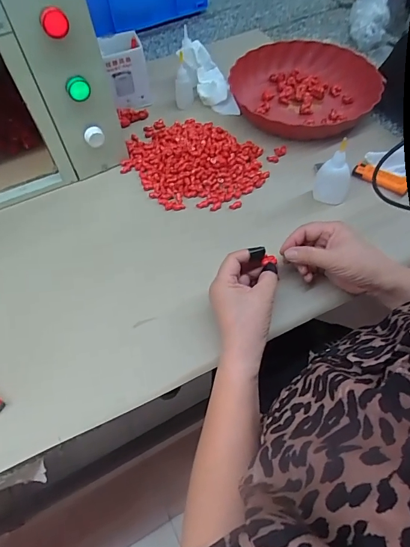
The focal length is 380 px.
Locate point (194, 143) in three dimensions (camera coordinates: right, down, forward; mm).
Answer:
(-16, -200, 593)

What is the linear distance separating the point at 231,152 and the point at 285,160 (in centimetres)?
8.7

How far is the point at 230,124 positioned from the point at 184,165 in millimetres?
151

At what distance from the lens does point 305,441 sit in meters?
0.256

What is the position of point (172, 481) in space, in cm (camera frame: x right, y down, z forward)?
(-8.7, 55.2, 101.9)

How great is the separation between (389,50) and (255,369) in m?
0.763

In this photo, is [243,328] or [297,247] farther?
[297,247]

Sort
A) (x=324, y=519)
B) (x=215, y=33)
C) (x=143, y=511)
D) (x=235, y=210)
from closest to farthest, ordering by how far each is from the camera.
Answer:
(x=324, y=519) → (x=235, y=210) → (x=215, y=33) → (x=143, y=511)

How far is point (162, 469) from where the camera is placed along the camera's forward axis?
3.367 ft

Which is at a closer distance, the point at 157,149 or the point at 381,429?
the point at 381,429

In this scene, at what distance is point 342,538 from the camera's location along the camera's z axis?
0.589 feet

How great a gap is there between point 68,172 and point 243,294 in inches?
13.79

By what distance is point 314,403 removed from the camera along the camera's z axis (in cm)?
28.6

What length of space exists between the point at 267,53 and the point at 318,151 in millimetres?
242

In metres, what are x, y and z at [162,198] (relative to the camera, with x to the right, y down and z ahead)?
(-0.063, -0.111, 0.564)

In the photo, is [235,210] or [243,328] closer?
[243,328]

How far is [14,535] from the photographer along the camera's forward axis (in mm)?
959

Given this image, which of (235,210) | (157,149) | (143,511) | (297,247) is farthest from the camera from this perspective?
(143,511)

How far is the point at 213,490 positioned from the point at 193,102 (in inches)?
23.53

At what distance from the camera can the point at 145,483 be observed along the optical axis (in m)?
1.011

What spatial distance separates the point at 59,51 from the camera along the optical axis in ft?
1.588

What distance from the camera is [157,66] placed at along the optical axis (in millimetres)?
767

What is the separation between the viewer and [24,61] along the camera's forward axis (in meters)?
0.452
